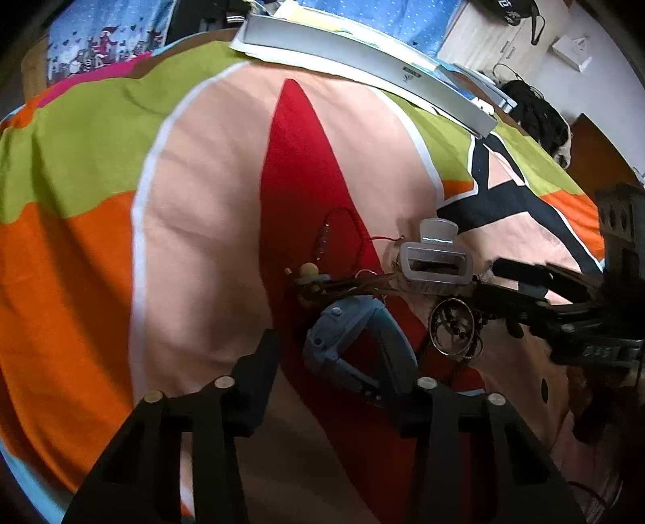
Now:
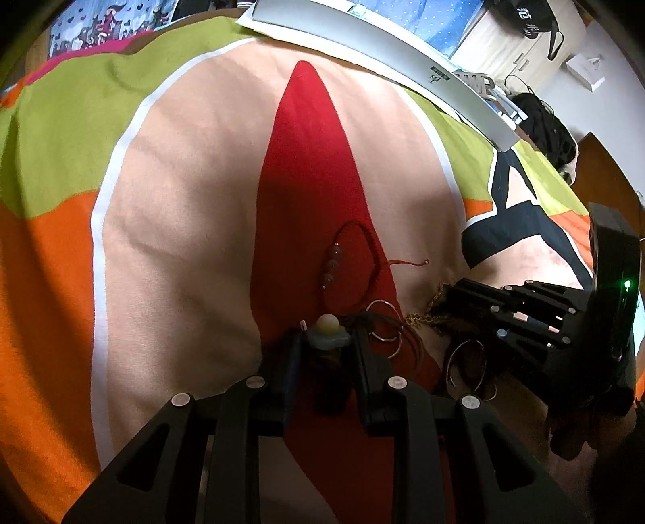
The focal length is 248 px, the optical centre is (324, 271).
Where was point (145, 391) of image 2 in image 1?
[175, 340]
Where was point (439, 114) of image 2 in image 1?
[413, 109]
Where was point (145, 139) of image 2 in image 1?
[171, 151]
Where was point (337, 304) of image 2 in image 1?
[330, 271]
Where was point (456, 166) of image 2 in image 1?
[434, 153]
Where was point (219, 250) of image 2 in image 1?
[234, 231]
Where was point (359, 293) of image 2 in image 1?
[348, 263]
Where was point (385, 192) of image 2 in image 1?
[367, 181]
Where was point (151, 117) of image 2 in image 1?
[173, 134]
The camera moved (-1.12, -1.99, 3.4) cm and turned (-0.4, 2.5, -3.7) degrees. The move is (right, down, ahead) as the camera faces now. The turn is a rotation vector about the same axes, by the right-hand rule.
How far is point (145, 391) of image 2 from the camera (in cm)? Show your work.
Match in image 1: (175, 340)
Lens distortion: too large to triangulate
Estimated depth ~ 7.5 cm
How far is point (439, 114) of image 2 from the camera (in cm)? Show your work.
Match in image 1: (413, 109)
Lens distortion: too large to triangulate
Estimated depth ~ 18.9 cm
